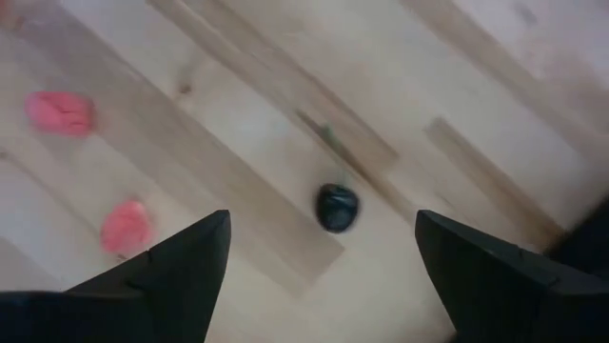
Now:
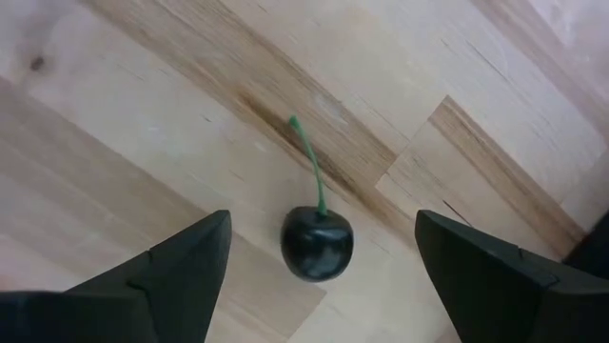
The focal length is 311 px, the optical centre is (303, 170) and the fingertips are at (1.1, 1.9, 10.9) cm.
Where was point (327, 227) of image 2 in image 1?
[343, 195]
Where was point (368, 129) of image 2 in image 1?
[379, 136]
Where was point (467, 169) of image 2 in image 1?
[455, 170]
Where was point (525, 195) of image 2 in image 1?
[505, 194]
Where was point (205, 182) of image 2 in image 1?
[271, 164]
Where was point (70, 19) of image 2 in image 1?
[205, 65]
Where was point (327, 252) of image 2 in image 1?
[342, 211]
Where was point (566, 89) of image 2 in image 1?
[540, 111]
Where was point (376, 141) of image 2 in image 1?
[384, 144]
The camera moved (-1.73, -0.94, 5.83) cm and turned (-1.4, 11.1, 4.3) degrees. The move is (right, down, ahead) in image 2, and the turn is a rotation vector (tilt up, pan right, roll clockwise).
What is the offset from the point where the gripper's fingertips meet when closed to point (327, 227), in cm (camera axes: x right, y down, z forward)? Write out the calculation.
In image 1: (343, 195)
Lens distortion: small
Without the rotation = (343, 195) rotated by (1.4, -11.1, -4.3) degrees = (284, 186)
Parallax in x = 284 - 327 = -43 px
Pixels from centre = 284 - 303 = -19 px
Depth = (focal length * move right - pixels from centre * move ahead) / parallax = (311 * (-1.73) - (-19) * 5.83) / (-43) = (-538.03 - (-110.77)) / (-43) = -427.26 / (-43) = 9.9 cm
Right of the camera = (x - centre x) * depth / focal length = (327 - 303) * 9.9 / 311 = 0.8 cm
Down from the camera = (y - centre y) * depth / focal length = (227 - 170) * 9.9 / 311 = 1.8 cm
Offset = (right, down, depth) - fingertips = (0.8, 1.8, 9.9) - (1.1, 1.9, 10.9) = (-0.3, -0.1, -1.0) cm
Between the fingers? yes
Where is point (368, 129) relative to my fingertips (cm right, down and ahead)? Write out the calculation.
In image 1: (379, 136)
Lens distortion: small
Without the rotation = (379, 136) rotated by (1.4, -11.1, -4.3) degrees = (315, 126)
Parallax in x = 315 - 368 = -53 px
Pixels from centre = 315 - 303 = 12 px
Depth = (focal length * move right - pixels from centre * move ahead) / parallax = (311 * (-1.73) - 12 * 5.83) / (-53) = (-538.03 - 69.96) / (-53) = -607.99 / (-53) = 11.5 cm
Right of the camera = (x - centre x) * depth / focal length = (368 - 303) * 11.5 / 311 = 2.4 cm
Down from the camera = (y - centre y) * depth / focal length = (129 - 170) * 11.5 / 311 = -1.5 cm
Offset = (right, down, depth) - fingertips = (2.4, -1.5, 11.5) - (1.1, 1.9, 10.9) = (1.3, -3.4, 0.6) cm
Between the fingers? no
